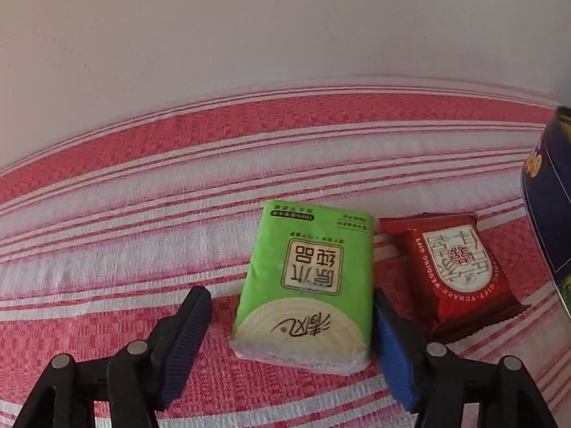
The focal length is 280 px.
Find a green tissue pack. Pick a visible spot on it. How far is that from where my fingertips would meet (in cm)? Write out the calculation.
Where the fingertips would meet: at (284, 290), depth ≈ 13.1 cm
Green tissue pack: at (306, 308), depth ≈ 9.3 cm
Forward = object depth - fingertip depth = 9.3 - 13.1 = -3.8 cm
Right of the fingertips ≈ 0.7 cm
Down from the fingertips ≈ -0.4 cm
Straight-line distance = √(forward² + right² + down²) = √((-3.8)² + 0.7² + (-0.4)²) = 3.9 cm
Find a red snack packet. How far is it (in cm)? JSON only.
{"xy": [459, 285], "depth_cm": 9.6}
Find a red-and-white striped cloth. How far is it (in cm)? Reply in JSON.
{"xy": [87, 242], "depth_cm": 13.3}
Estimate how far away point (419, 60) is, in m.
0.27
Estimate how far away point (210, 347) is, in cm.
10.3
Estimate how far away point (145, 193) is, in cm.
15.5
